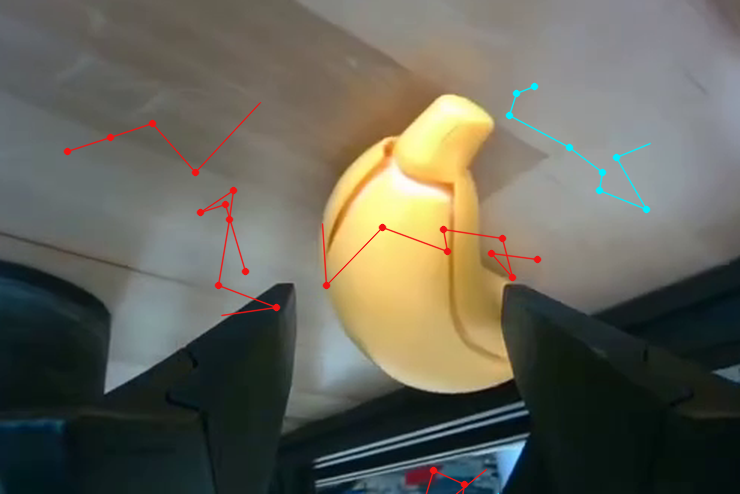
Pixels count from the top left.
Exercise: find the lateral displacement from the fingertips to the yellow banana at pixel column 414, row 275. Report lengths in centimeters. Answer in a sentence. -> That's 0.1 cm to the left.
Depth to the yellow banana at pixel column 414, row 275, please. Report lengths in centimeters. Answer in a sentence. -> The camera is 9.8 cm from the yellow banana at pixel column 414, row 275.
